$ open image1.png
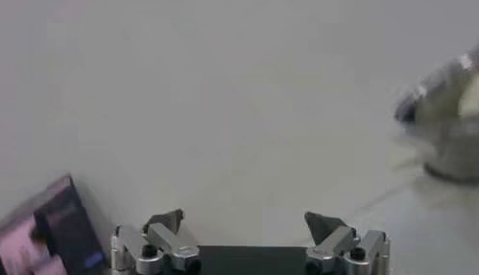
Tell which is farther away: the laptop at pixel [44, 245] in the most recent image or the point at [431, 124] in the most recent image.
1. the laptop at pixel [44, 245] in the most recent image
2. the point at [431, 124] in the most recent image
1
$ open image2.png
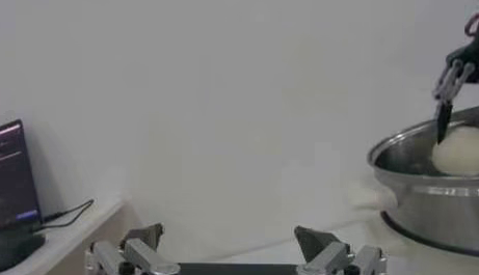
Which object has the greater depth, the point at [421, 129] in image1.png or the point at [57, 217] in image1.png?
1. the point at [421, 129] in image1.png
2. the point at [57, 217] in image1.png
2
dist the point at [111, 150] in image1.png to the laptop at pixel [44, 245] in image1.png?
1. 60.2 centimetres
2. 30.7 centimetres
2
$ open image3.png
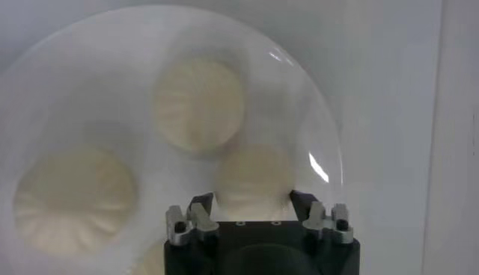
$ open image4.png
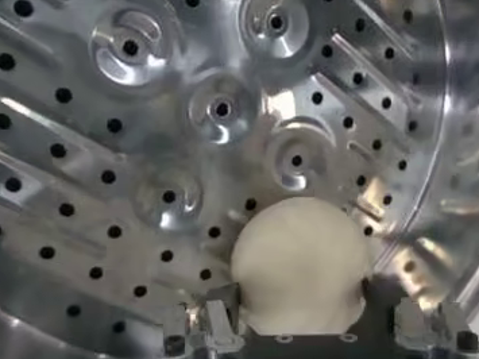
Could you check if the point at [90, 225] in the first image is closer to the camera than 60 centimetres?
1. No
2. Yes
1
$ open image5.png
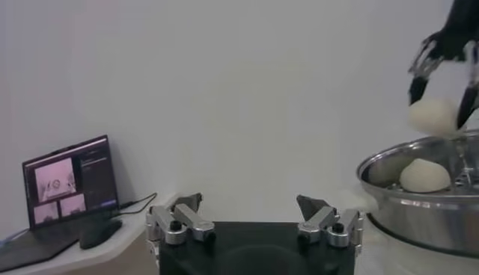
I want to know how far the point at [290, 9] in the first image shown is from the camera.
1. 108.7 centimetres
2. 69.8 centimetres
2
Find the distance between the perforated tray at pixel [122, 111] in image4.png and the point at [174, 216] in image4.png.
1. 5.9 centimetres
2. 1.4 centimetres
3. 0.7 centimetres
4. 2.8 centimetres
1
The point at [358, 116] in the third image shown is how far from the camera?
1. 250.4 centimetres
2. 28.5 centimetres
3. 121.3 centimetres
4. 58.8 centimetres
2
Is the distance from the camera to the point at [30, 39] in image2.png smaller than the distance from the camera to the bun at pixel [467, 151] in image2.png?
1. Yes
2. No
2
